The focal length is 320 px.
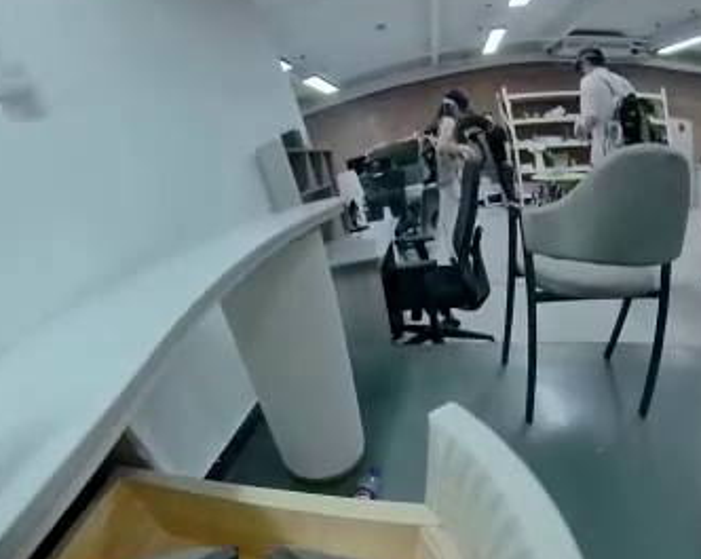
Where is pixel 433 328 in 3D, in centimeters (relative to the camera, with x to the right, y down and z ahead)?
(48.0, 25.9, 188.8)

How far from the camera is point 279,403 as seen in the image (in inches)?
30.10

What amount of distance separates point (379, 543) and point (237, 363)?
1.012 m

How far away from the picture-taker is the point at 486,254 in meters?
3.396

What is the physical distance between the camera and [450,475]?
0.136 meters

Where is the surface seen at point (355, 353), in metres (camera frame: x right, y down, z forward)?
(0.035, 0.362, 1.615)

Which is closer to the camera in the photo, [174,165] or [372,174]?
[174,165]

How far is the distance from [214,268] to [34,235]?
565 mm

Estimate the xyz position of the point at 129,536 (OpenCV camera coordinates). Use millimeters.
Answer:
(-187, 220, 174)

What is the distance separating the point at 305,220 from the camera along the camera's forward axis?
0.549m

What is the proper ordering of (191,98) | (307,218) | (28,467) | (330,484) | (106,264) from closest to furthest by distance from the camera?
(28,467) → (307,218) → (106,264) → (330,484) → (191,98)

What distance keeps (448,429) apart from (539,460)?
3.173 feet

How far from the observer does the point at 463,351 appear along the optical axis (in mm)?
1461

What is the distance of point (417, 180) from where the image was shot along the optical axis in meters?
3.890

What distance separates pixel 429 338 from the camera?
1.923 metres

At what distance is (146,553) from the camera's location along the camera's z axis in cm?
18.1

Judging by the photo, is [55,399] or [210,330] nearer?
[55,399]

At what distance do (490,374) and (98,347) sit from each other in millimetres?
1355

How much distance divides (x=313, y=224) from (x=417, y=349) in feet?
3.682

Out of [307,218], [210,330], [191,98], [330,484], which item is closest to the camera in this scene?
[307,218]

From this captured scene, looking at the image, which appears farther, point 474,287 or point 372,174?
point 372,174

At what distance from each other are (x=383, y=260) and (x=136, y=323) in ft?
4.718

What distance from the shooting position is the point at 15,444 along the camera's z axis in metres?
0.083
